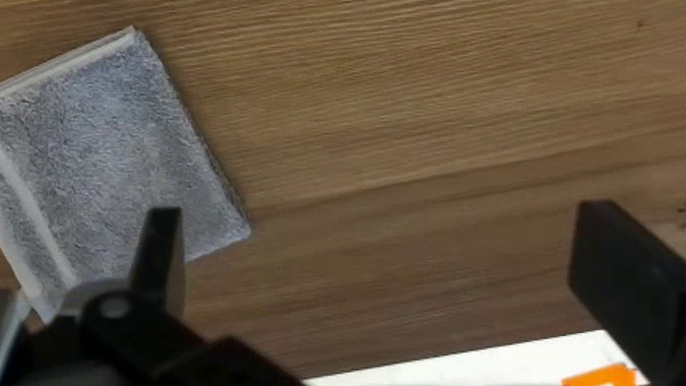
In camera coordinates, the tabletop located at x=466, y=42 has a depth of 48.2 centimeters.
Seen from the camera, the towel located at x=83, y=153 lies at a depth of 46.1 centimeters.
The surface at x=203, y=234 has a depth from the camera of 49.7 centimeters.
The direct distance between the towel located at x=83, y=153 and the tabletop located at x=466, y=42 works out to 26.3 centimeters.
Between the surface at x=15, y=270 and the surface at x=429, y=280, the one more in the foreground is the surface at x=15, y=270.
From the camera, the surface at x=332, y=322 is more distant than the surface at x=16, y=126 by 12.0 centimeters.
